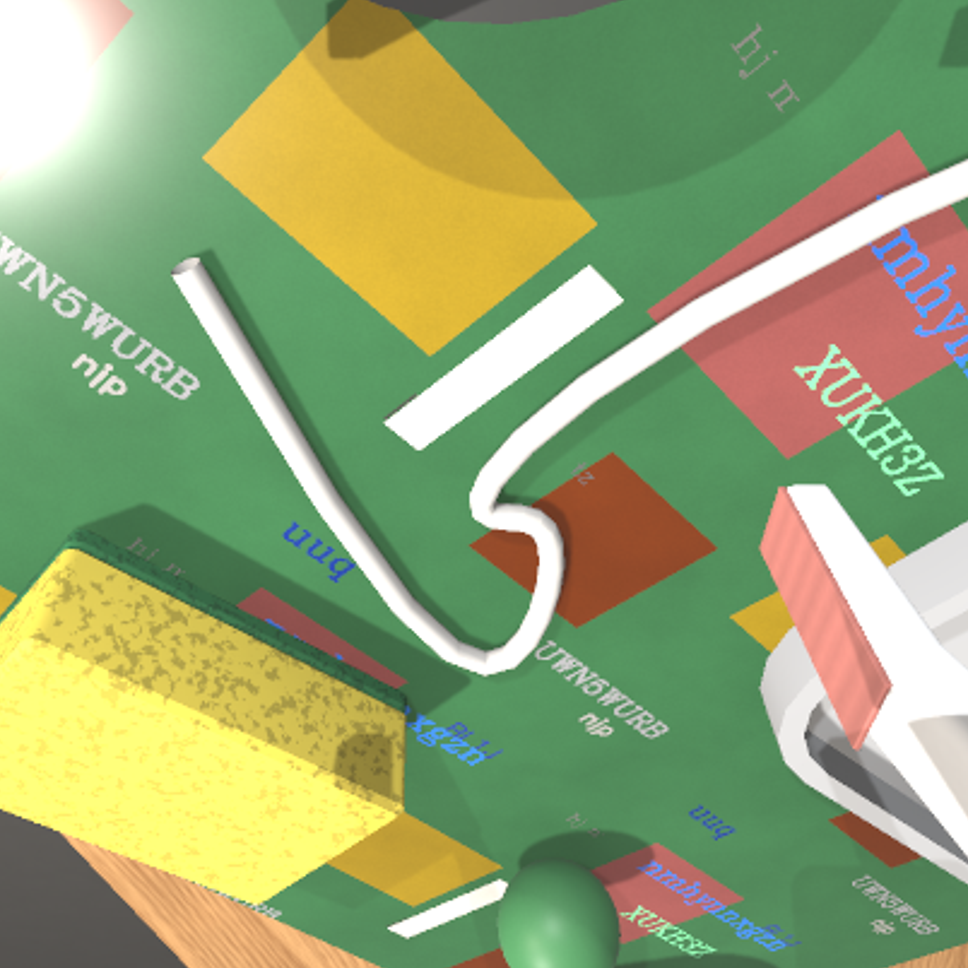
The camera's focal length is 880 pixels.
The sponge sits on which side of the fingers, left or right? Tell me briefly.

Left, no doubt.

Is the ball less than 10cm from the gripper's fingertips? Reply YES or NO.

NO.

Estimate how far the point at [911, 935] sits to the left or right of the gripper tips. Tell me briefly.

Approximately 21.7cm right.

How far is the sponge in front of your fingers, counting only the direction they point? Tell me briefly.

Around 5.9cm to go.

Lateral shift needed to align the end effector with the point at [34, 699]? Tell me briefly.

Estimate: 7.8cm left.

